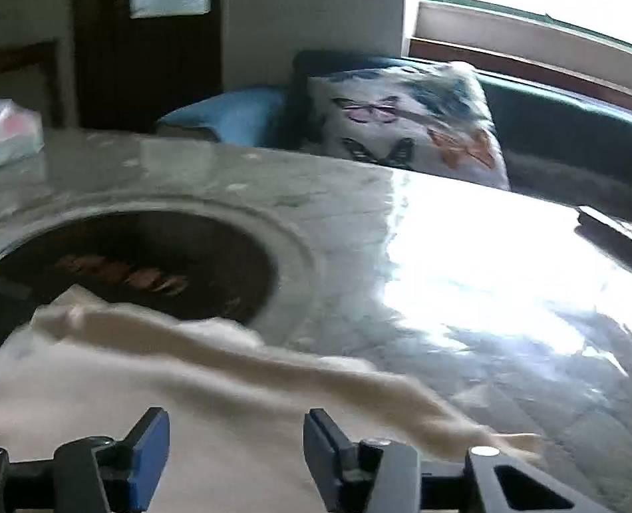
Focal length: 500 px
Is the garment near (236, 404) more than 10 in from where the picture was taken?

no

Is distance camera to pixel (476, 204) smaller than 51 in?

yes

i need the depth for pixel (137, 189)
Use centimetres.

Estimated at 48.0 cm.

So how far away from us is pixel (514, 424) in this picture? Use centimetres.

Somewhere near 23.4 cm.

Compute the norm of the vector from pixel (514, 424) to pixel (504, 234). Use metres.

That's roughly 0.259 m.

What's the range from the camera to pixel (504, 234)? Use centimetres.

Depth: 45.6 cm.

